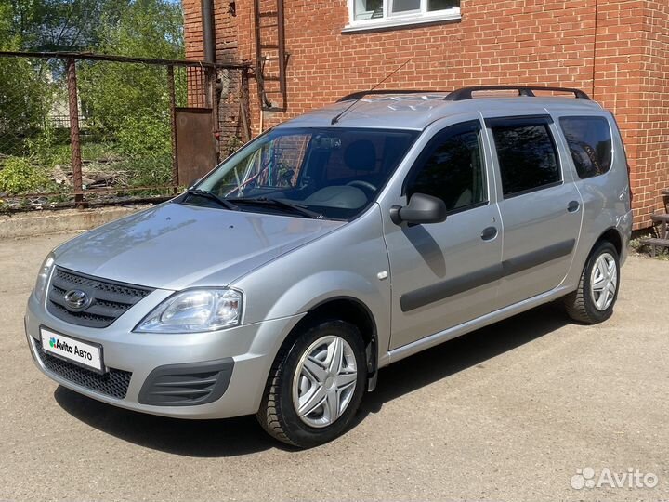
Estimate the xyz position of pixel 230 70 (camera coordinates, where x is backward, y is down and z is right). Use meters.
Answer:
(-12.68, -2.95, -1.69)

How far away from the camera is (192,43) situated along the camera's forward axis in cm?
1360

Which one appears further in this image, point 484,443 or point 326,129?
point 326,129

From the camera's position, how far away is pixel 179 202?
506 centimetres

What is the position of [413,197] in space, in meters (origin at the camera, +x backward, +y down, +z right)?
(-4.29, -0.29, 0.43)

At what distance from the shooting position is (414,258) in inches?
172

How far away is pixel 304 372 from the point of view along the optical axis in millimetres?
3891

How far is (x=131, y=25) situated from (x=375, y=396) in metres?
21.4

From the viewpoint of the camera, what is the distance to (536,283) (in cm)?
539

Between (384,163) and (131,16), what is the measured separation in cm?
2182

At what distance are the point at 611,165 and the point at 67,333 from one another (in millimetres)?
4365

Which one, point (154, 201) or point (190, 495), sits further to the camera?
point (154, 201)

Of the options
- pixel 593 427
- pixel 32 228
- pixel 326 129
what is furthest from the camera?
pixel 32 228

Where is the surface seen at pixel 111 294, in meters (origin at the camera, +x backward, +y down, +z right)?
(-3.79, 0.21, -1.09)

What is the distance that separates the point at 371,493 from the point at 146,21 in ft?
72.3

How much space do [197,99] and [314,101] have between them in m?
2.71

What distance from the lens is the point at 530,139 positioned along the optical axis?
5434 millimetres

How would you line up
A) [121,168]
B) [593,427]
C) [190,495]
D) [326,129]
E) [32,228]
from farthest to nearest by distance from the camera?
[121,168] > [32,228] > [326,129] > [593,427] > [190,495]

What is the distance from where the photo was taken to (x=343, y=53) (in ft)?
36.8

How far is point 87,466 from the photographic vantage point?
12.5 feet

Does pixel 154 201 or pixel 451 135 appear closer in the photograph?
pixel 451 135

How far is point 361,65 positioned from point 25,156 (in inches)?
241

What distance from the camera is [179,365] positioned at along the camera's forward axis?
3.56 m
